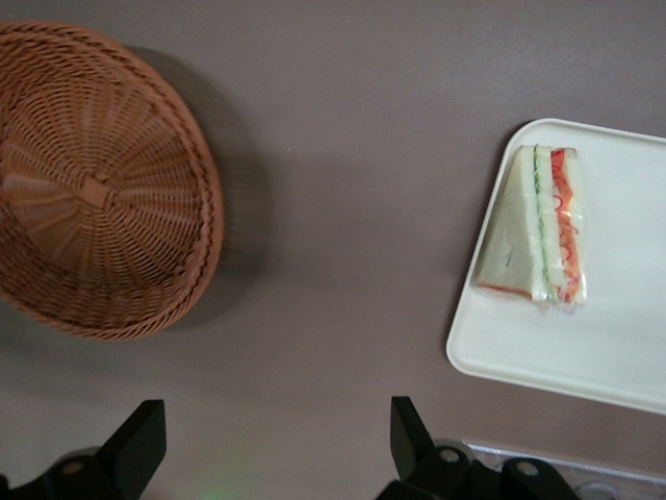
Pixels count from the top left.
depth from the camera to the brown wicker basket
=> 40.5 cm.
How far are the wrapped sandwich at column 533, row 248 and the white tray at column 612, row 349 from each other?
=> 19.8 cm.
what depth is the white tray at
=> 41.2 cm.
